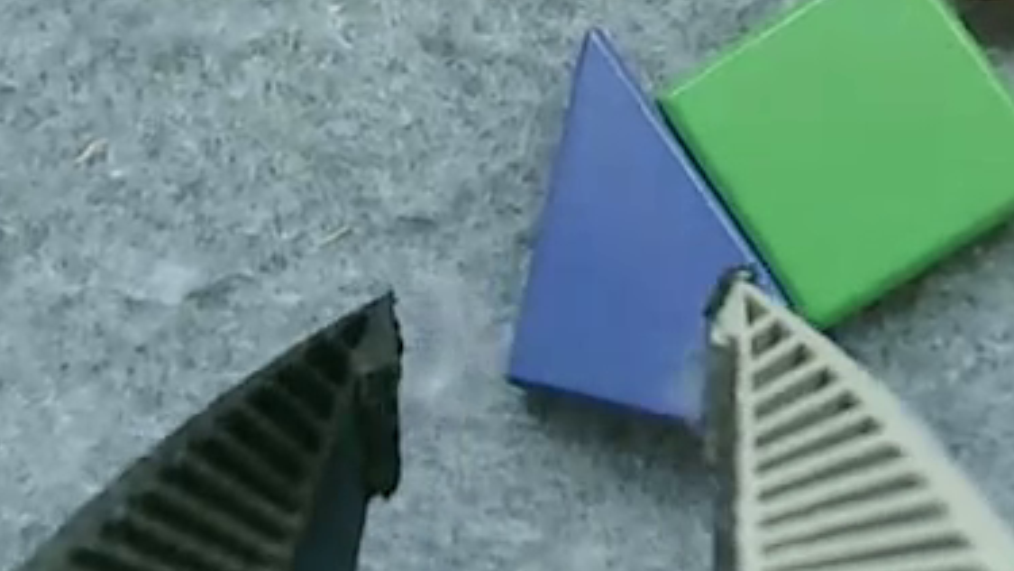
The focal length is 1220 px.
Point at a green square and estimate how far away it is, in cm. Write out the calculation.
Pixel: (861, 139)
Opposite edges: (739, 220), (984, 57)
Size in pixels = sqrt((984 - 739)**2 + (220 - 57)**2) = 294 px
Physical size ~ 3.4 cm
Distance = focal length * physical size / size in pixels = 1220 * 3.4 / 294 = 14.1 cm
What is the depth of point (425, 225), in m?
0.166
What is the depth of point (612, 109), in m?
0.153
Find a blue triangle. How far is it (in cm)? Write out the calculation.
Pixel: (639, 242)
Opposite edges: (546, 205), (751, 253)
Size in pixels = sqrt((751 - 546)**2 + (253 - 205)**2) = 211 px
Physical size ~ 2.6 cm
Distance = focal length * physical size / size in pixels = 1220 * 2.6 / 211 = 15.0 cm
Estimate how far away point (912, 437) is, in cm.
9.9
